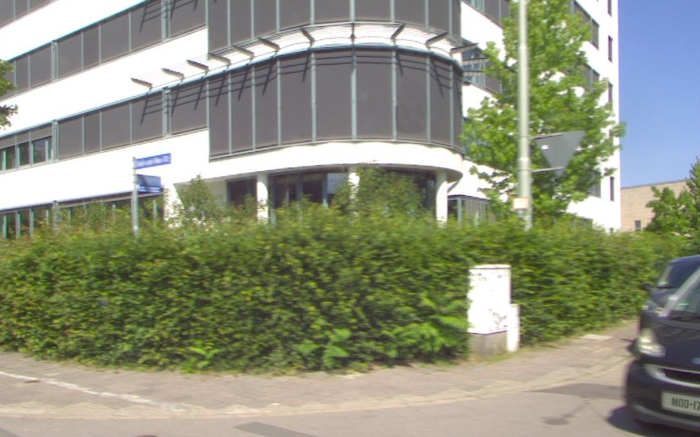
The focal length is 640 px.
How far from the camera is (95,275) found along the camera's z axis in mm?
9265

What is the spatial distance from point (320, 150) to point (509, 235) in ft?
26.5

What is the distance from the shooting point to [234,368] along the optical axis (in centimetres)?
843

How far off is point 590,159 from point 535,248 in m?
6.64

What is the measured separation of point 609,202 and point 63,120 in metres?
35.0

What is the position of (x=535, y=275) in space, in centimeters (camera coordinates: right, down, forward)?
(305, 91, 1083)

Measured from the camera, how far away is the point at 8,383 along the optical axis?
25.7 ft

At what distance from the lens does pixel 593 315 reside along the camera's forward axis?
12978 mm

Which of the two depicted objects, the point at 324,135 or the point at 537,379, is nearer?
the point at 537,379

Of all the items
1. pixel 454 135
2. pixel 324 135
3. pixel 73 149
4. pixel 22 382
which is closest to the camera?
pixel 22 382

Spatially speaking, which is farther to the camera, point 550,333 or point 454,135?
point 454,135

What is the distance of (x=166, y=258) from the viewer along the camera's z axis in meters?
8.77

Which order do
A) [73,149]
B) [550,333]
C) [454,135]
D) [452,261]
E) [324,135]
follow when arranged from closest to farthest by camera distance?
1. [452,261]
2. [550,333]
3. [324,135]
4. [454,135]
5. [73,149]

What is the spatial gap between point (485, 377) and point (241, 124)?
41.9 feet

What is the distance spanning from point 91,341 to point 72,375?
1.03 m

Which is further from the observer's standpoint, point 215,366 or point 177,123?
point 177,123

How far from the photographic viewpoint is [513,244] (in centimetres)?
1054

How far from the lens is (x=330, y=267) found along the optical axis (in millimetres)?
8604

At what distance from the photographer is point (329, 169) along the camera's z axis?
59.9 ft

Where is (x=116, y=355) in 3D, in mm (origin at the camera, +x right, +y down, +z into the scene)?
(-3379, 1902, 9005)

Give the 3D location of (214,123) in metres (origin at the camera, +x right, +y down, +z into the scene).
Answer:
(-4.19, -2.79, 19.71)

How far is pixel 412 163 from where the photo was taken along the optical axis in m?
17.9

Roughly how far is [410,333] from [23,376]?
528cm
